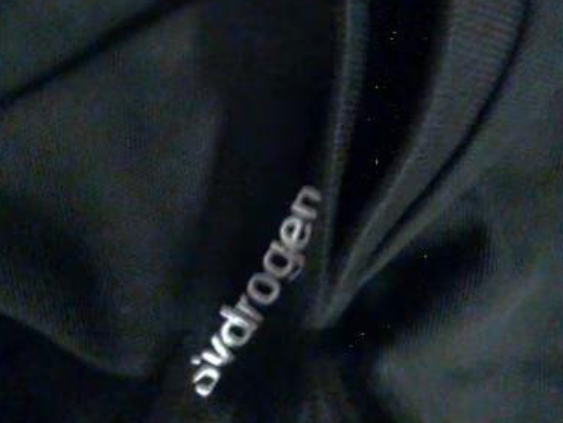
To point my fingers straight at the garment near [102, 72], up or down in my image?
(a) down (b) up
b
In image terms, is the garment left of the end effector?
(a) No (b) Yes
b
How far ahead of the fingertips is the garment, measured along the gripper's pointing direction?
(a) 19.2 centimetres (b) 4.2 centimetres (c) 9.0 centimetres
b
